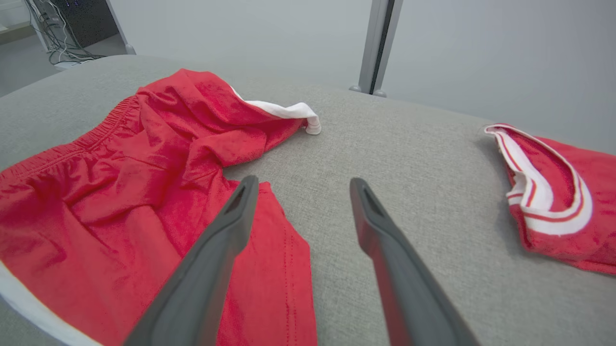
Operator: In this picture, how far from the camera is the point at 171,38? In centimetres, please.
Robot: Maybe 85.5 cm.
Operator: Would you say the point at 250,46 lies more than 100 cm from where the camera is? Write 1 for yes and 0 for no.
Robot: 0
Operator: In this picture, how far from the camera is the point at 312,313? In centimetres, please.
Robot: Approximately 14.9 cm.
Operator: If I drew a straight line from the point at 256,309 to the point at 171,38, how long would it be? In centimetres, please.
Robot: About 101.8 cm, straight-line.
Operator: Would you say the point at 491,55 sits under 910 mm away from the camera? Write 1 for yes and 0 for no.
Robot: 1
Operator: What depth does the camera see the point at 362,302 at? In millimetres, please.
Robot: Roughly 160 mm.
